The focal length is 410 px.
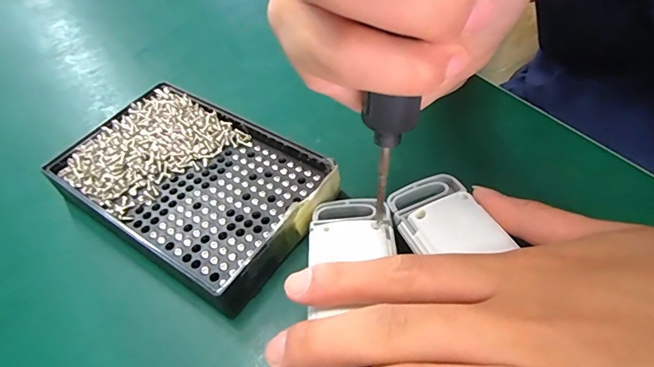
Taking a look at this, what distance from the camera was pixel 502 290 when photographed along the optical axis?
0.436 feet

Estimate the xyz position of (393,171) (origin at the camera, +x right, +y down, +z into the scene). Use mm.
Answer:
(39, -7, 237)

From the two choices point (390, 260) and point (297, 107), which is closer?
point (390, 260)

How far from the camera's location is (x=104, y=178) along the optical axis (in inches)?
8.91

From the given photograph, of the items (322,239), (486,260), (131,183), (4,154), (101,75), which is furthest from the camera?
(101,75)

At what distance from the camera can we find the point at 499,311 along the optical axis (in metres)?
0.125

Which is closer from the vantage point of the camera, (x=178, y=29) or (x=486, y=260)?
(x=486, y=260)

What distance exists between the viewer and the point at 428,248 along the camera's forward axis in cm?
18.0

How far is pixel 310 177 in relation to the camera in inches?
8.74

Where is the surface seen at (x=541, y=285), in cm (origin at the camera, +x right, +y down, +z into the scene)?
(6.7, 3.2, 12.7)

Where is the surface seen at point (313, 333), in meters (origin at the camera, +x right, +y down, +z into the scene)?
(-0.005, 0.052, 0.142)

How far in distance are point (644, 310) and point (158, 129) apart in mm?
236

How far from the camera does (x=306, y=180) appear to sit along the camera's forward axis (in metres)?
0.220

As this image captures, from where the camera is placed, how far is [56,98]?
0.302m

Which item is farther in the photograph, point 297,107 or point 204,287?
point 297,107

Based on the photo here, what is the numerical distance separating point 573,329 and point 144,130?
0.229 meters

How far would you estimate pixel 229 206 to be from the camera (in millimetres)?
213

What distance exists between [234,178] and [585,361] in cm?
17.5

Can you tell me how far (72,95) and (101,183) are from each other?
0.119m

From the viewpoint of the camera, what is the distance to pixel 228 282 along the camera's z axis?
175mm

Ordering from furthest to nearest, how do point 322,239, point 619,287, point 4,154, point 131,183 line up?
point 4,154 > point 131,183 > point 322,239 > point 619,287

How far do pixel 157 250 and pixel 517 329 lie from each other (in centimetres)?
16.2
